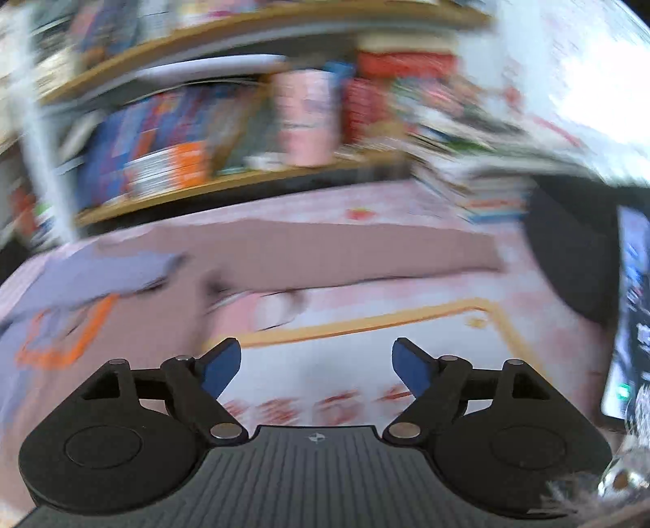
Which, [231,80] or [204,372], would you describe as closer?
[204,372]

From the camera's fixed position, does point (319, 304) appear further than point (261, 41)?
No

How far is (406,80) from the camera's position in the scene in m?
0.478

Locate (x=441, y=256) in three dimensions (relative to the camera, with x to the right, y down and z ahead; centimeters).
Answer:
(12.8, -1.3, 28.4)

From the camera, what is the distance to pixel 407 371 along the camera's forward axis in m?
0.109

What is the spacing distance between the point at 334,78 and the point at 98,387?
22.30 inches

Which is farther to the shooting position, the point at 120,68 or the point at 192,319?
the point at 120,68

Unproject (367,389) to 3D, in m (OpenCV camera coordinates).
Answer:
(0.034, 0.075, 0.178)

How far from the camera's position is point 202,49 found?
1.476ft

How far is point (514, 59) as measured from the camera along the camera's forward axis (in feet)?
1.227

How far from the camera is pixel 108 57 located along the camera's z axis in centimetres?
38.9

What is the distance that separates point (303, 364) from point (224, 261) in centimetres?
17.0

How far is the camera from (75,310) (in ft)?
0.900

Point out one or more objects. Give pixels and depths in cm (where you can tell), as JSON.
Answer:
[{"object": "white printed mat", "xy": [325, 358], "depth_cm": 20.5}, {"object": "lit phone screen", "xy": [629, 317]}]

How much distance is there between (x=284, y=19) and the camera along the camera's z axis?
0.386 meters

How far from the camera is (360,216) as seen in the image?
392 mm

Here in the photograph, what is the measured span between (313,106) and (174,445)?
0.490 m

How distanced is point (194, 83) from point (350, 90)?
0.293 metres
